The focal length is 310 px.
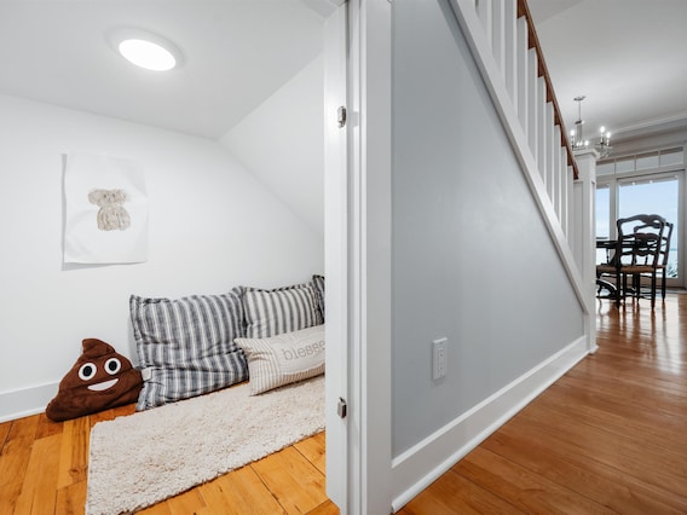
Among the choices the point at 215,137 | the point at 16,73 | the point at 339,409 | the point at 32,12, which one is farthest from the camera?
the point at 215,137

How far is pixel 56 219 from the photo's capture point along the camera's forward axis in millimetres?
1531

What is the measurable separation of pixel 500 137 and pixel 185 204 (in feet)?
5.92

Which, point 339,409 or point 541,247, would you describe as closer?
point 339,409

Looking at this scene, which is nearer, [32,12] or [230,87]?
[32,12]

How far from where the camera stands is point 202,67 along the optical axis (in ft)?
4.37

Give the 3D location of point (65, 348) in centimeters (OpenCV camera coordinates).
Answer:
(-145, 48, 155)

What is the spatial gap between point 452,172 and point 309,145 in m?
0.99

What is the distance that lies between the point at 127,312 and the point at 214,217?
788mm

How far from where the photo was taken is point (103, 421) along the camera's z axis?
137 cm

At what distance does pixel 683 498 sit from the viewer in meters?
0.89

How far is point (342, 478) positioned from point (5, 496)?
1.10m

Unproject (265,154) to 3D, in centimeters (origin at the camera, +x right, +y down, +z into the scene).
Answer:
(-52, -68, 200)

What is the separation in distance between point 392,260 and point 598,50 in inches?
146

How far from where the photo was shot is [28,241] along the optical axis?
1.46 meters

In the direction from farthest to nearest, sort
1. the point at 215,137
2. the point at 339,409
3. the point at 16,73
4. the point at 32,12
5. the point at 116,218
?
the point at 215,137
the point at 116,218
the point at 16,73
the point at 32,12
the point at 339,409

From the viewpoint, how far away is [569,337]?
73.3 inches

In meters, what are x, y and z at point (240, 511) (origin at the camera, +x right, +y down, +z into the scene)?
(-0.30, 0.74, 0.89)

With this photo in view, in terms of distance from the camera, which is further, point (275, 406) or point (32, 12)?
point (275, 406)

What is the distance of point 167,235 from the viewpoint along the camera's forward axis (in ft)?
6.23

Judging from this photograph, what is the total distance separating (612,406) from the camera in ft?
4.52

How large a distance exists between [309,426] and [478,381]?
718 mm

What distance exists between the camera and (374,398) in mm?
802
